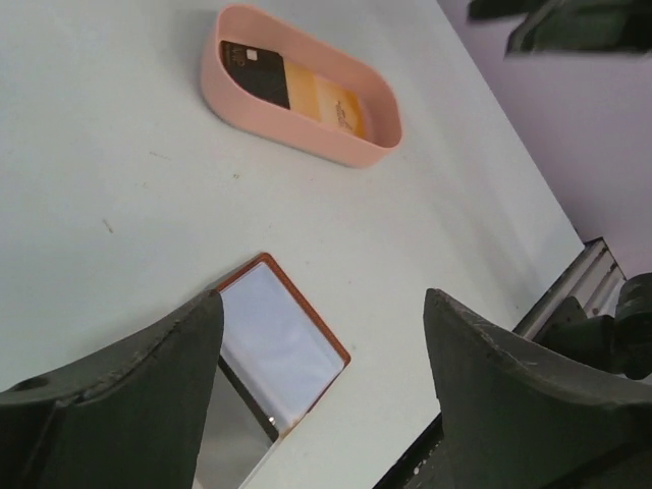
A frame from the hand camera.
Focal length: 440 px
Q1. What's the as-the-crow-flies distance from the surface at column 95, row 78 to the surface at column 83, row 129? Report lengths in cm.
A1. 4 centimeters.

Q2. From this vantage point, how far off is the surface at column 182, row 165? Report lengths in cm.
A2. 32 centimeters.

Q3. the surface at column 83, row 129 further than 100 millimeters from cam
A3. Yes.

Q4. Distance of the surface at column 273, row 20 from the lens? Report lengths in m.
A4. 0.38 meters.

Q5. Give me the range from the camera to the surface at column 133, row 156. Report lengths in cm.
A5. 30 centimeters.

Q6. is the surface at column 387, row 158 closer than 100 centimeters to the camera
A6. Yes.

